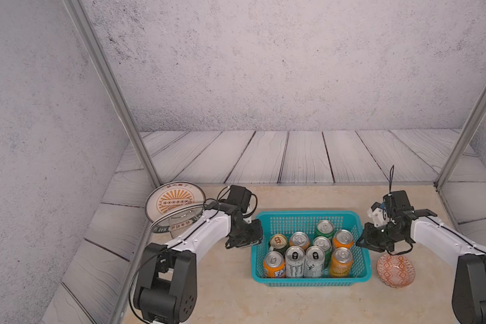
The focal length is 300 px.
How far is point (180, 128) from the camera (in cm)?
106.9
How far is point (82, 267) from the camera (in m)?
0.803
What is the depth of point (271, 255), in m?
0.887
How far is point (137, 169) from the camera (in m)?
1.124
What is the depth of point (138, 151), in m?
1.107
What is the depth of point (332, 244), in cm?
93.0
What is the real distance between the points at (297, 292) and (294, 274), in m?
0.079
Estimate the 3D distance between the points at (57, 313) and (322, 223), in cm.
73.9
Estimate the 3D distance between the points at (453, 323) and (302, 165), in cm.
78.1
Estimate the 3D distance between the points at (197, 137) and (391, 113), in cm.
69.8
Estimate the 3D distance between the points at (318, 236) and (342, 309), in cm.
23.2
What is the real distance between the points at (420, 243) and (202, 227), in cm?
47.3
